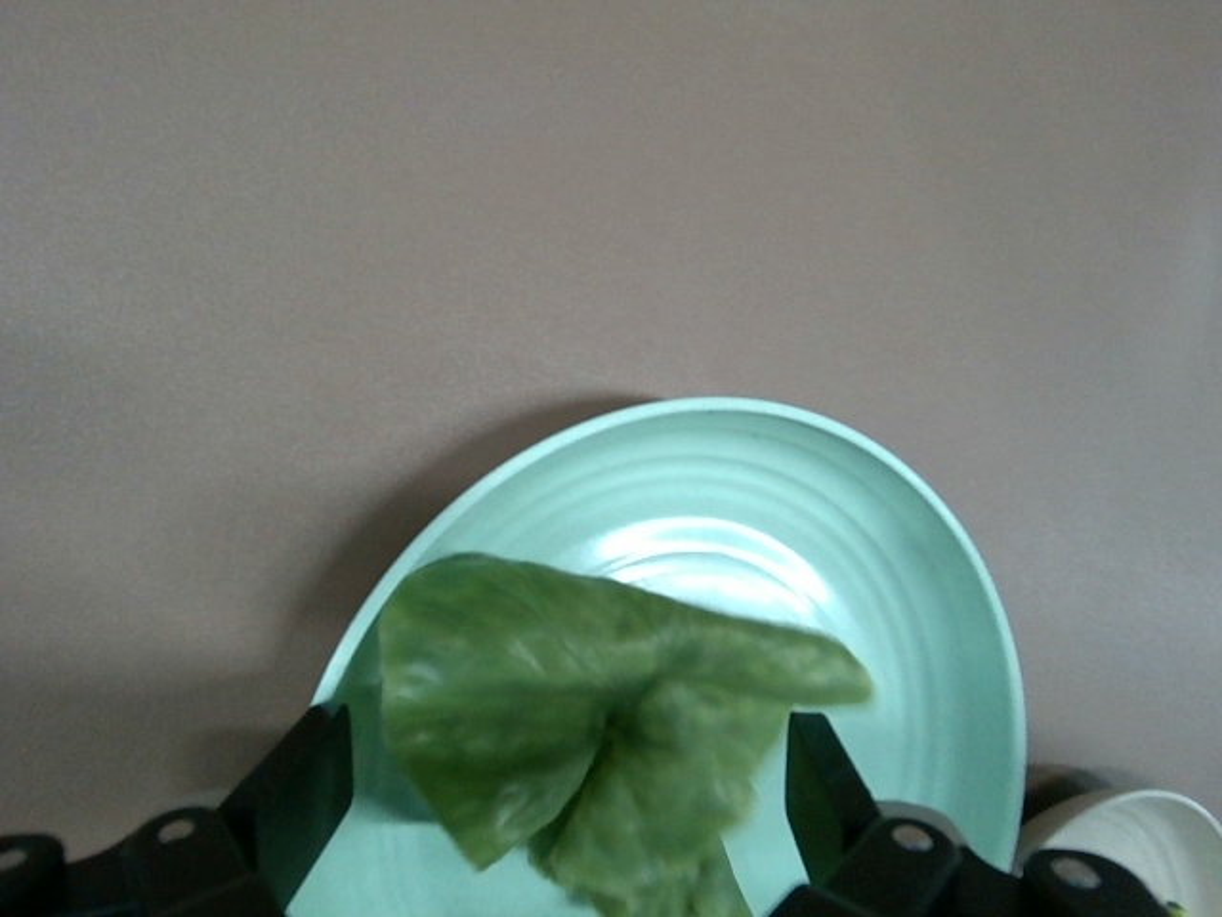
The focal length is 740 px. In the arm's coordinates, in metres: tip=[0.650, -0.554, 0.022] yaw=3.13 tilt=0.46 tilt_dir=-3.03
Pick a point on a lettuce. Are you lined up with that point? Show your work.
Lettuce: at (594, 717)
Spot straight below the gripper: (570, 746)
Offset right in the image ≈ 0.004 m
Offset up in the image ≈ 0.008 m
Image right, in the arm's axes = (cos(yaw), sin(yaw)) = (cos(3.13), sin(3.13)) = (-1.000, 0.012)
Image up, in the arm's axes = (-sin(yaw), cos(yaw)) = (-0.012, -1.000)
Move = offset right × image right + offset up × image up = 0.004 × (-1.000, 0.012) + 0.008 × (-0.012, -1.000) = (-0.004, -0.008) m
Target = tip + move = (0.650, -0.554) + (-0.004, -0.008) = (0.646, -0.562) m
Length of the move = √((-0.004)² + (-0.008)²) = 0.009 m
Lined up (within 0.02 m)? 0.009 < 0.02, so yes
